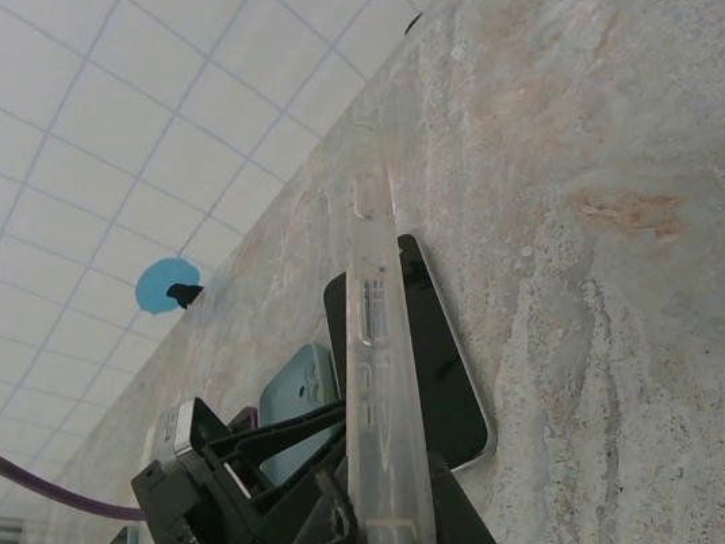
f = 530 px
### Judging by depth only, is the point at (100, 301) nearer to the viewer than the point at (659, 528)?
nope

### Determine whether the point at (603, 195) or the point at (121, 85) is closer to the camera.
the point at (603, 195)

### How much distance lies between the point at (659, 528) and the point at (424, 12), point to point? I need it in mm.
409mm

